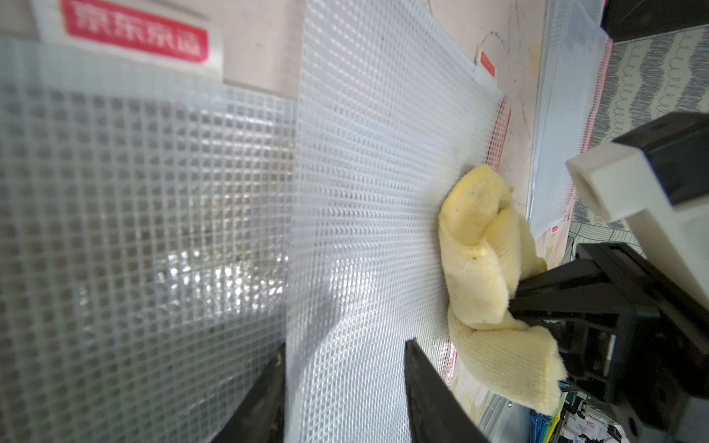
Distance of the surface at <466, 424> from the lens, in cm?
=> Roughly 6 cm.
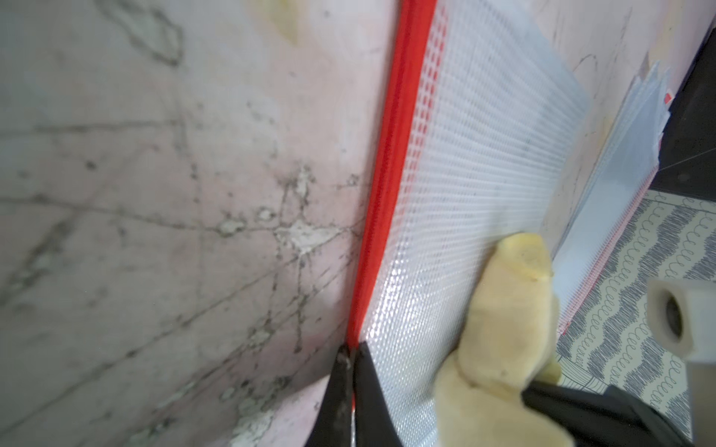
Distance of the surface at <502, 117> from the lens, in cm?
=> Roughly 10 cm.
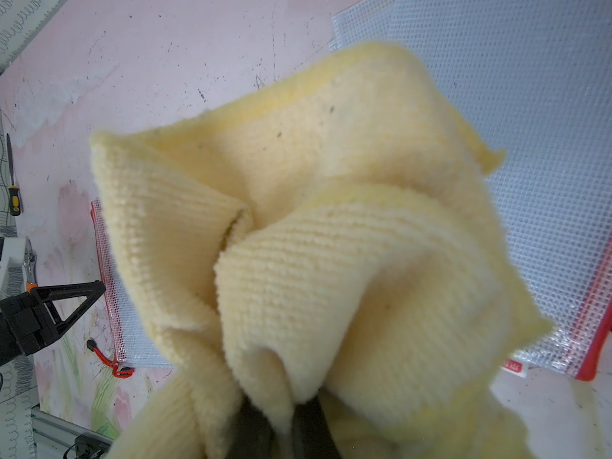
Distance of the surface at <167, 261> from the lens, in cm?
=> Roughly 6 cm.
